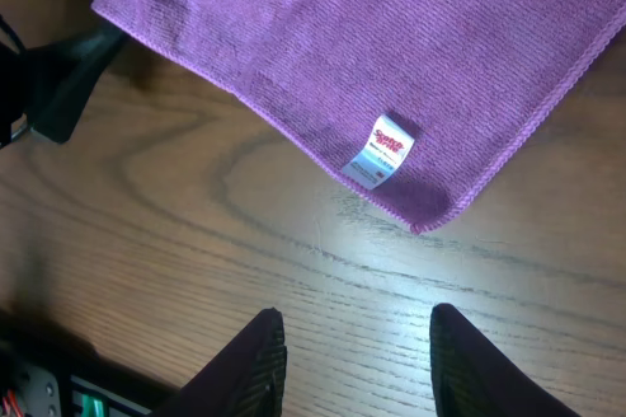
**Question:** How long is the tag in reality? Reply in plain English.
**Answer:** Based on the photo, the length of the tag is estimated at 3.3 cm.

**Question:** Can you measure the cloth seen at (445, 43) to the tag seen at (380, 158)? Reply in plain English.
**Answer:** The cloth seen at (445, 43) and the tag seen at (380, 158) sit about 6.1 cm from each other.

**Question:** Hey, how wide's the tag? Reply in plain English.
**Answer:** The true width of the tag is 1.9 cm.

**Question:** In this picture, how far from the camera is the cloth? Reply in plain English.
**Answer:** The camera sees the cloth at a depth of 18.7 cm.

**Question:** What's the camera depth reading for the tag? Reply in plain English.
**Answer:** From the lens, the tag is about 20.6 cm away.

